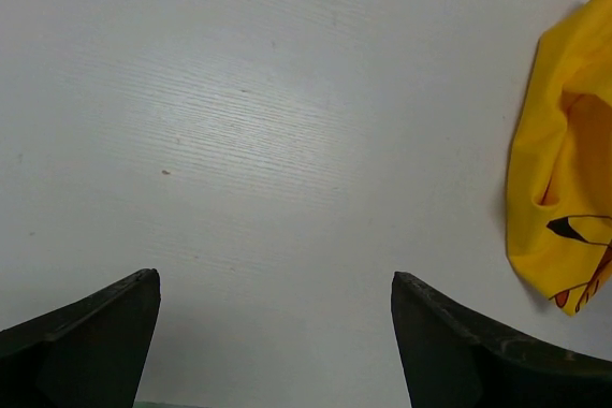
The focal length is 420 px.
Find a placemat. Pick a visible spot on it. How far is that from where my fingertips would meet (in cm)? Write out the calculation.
Where the fingertips would meet: at (273, 281), depth ≈ 14.9 cm
Placemat: at (570, 177), depth ≈ 44.8 cm
Ahead = object depth − fingertip depth = 44.8 − 14.9 = 29.9 cm
Right of the fingertips ≈ 30.9 cm
Down from the fingertips ≈ -7.7 cm
Distance = √(ahead² + right² + down²) = √(29.9² + 30.9² + (-7.7)²) = 43.7 cm
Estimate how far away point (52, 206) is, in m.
0.350
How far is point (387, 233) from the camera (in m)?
0.420
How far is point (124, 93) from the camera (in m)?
0.356
